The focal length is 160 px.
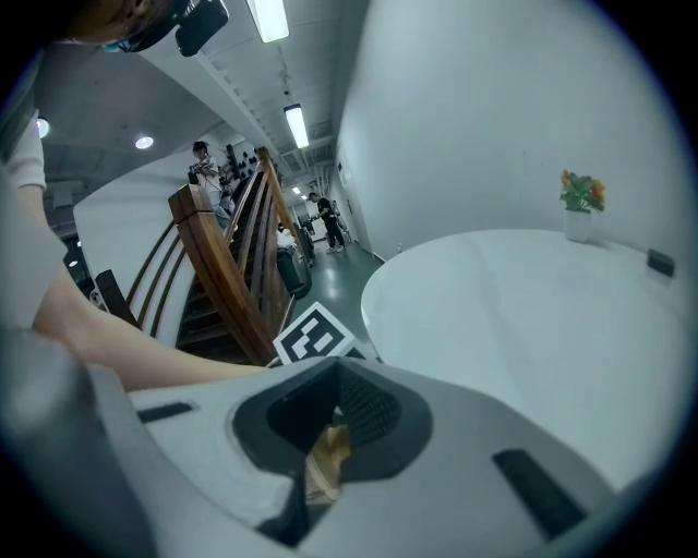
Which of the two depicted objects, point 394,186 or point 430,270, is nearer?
point 430,270

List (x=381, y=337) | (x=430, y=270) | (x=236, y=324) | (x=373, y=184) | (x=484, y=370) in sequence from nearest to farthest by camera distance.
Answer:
(x=484, y=370), (x=381, y=337), (x=430, y=270), (x=236, y=324), (x=373, y=184)

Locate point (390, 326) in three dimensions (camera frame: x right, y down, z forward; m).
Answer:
(0.062, 0.060, 0.201)

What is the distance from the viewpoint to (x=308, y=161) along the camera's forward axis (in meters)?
3.106

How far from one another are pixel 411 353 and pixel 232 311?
0.969m

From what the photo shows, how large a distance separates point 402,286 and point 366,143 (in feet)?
5.598

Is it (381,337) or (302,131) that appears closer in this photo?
(381,337)

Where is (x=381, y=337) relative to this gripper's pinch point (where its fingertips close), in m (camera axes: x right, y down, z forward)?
(0.054, 0.017, 0.083)

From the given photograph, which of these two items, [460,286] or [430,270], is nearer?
[460,286]

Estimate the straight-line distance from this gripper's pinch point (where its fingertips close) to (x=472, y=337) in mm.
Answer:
147

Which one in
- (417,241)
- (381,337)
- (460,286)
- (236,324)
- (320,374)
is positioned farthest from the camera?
(417,241)

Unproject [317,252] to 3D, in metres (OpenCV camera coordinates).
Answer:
(-0.548, -0.608, 3.668)

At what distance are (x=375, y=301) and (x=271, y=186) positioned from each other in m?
2.700

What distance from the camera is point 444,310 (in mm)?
191

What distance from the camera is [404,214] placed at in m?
1.230

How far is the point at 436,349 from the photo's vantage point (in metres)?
0.147

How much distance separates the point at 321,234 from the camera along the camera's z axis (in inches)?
142.81

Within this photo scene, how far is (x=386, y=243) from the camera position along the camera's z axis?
75.09 inches

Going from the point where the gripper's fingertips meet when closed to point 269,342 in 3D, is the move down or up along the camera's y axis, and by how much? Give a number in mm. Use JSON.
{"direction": "down", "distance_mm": 373}

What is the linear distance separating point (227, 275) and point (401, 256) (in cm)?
84.8

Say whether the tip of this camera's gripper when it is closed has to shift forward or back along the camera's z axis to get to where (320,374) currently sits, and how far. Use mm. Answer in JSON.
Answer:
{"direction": "back", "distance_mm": 20}

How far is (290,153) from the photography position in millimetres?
2606

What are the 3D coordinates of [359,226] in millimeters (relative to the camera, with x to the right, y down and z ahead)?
(322, -998, 3002)

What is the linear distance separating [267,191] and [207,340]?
2037 millimetres

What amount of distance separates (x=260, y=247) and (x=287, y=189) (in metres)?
2.665

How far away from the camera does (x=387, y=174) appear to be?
1229 mm

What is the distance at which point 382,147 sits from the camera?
3.637 ft
